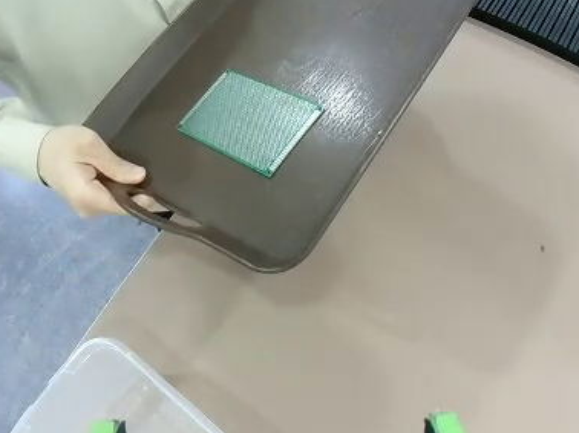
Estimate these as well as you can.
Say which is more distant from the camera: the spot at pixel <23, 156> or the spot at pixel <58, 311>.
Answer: The spot at pixel <58, 311>
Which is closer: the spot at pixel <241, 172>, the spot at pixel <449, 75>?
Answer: The spot at pixel <241, 172>
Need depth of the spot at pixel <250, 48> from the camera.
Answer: 56.1 centimeters
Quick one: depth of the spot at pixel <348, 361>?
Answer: 57.5 centimeters
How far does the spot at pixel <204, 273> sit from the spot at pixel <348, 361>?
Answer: 20.1 centimeters
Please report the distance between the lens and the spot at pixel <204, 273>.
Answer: 65.0 centimeters
